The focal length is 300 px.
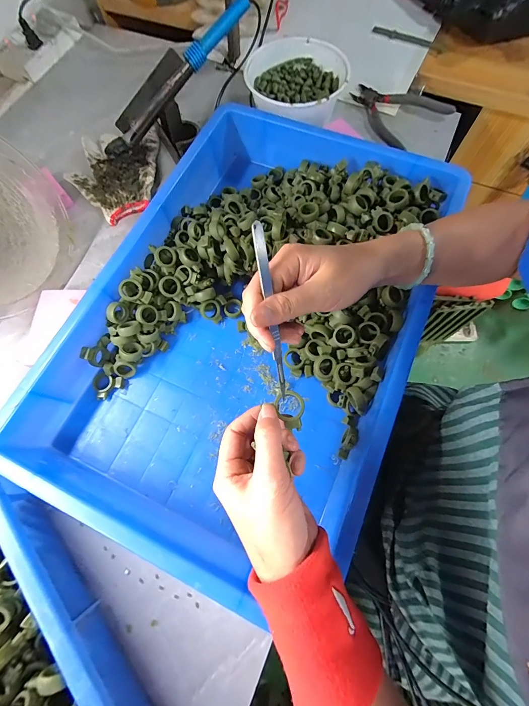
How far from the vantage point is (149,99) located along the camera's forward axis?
45.2 cm

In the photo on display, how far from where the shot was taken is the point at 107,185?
19.80 inches

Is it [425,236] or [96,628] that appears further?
[96,628]

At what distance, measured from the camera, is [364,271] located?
9.69 inches

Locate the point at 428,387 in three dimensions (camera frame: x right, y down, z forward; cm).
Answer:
(27.8, 5.8, 50.6)

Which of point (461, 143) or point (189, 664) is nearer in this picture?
point (189, 664)

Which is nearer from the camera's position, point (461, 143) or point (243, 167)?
point (243, 167)

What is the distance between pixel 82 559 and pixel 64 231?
427 mm

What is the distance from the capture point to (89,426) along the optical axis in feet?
1.243

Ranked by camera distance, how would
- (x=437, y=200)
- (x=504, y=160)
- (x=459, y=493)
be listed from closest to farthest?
(x=459, y=493) → (x=437, y=200) → (x=504, y=160)

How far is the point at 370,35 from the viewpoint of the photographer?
0.624 meters

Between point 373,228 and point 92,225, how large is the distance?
0.436 metres

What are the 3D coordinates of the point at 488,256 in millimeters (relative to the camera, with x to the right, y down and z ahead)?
(220, -94, 292)

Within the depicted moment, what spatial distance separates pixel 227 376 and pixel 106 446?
171 mm

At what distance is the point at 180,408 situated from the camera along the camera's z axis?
383 millimetres

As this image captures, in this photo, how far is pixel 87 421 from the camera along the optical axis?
381mm

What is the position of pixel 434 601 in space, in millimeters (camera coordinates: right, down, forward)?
(174, 253, 304)

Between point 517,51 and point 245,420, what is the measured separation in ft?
2.953

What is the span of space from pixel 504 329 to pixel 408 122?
101.2 cm

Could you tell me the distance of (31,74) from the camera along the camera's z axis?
2.001ft

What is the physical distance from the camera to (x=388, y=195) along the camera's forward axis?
40.8 centimetres

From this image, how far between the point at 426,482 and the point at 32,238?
60.7 cm

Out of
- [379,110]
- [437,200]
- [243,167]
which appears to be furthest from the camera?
[379,110]
